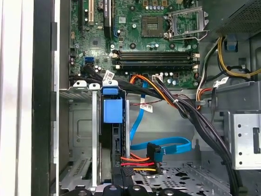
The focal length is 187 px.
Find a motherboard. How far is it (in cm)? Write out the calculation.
Pixel: (148, 36)
Opposite edges: (70, 38), (196, 38)
Apparent span = 196 - 70 = 126 px
Physical span ≈ 23.7 cm
Distance from the camera = focal length × physical span / apparent span = 187 × 23.7 / 126 = 35.2 cm
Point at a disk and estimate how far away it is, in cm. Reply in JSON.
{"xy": [113, 112], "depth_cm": 20.8}
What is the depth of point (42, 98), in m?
0.193
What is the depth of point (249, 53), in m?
0.361
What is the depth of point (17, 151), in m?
0.365
